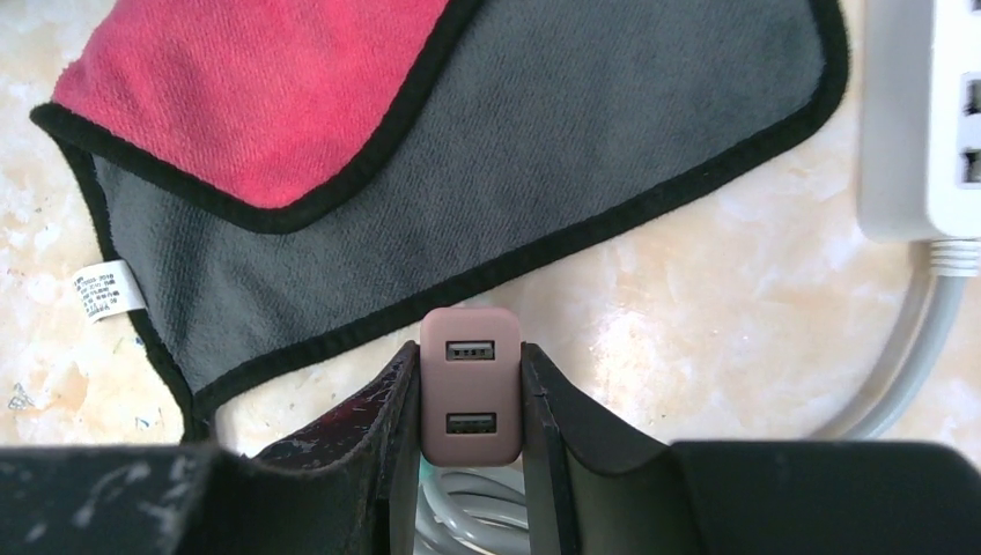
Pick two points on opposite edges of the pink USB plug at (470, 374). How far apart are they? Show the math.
Physical size ≈ 3.9 cm
Edges: (469, 307), (472, 464)
Size in pixels = √((472 - 469)² + (464 - 307)²) = 157 px
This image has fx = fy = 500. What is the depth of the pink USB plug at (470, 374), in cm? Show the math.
Distance = focal length × physical size / size in pixels = 500 × 3.9 / 157 = 12.4 cm
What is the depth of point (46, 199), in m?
0.206
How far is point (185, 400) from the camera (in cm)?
19.6
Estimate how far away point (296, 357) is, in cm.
18.9
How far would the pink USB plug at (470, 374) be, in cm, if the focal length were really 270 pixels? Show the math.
Distance = focal length × physical size / size in pixels = 270 × 3.9 / 157 = 6.7 cm
